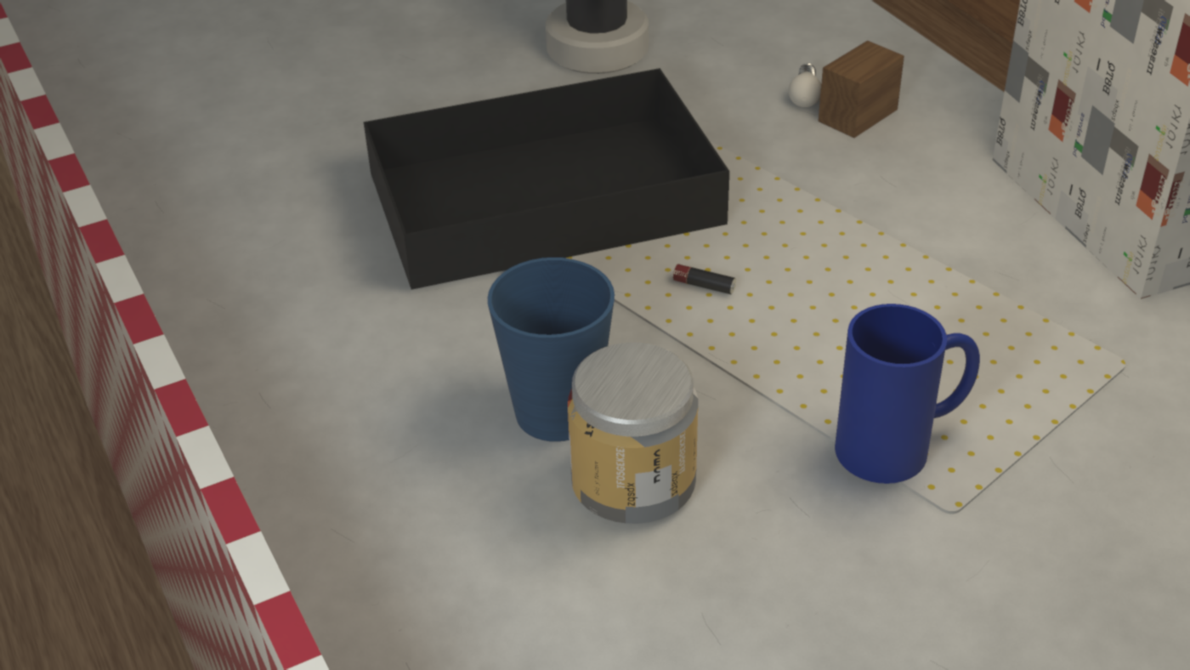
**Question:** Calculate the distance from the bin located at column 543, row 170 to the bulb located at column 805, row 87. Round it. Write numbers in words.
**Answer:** Twenty-seven centimetres

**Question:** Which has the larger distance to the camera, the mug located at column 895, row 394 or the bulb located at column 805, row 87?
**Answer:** The bulb

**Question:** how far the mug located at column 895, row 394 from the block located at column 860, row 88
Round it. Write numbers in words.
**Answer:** Forty-five centimetres

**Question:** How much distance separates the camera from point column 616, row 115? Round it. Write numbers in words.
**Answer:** One hundred forty-one centimetres

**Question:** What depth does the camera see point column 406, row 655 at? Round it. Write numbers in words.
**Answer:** Ninety-six centimetres

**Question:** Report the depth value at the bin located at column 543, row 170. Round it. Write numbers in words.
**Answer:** One hundred thirty-six centimetres

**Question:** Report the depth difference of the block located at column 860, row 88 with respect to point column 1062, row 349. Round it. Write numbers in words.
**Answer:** Twenty centimetres

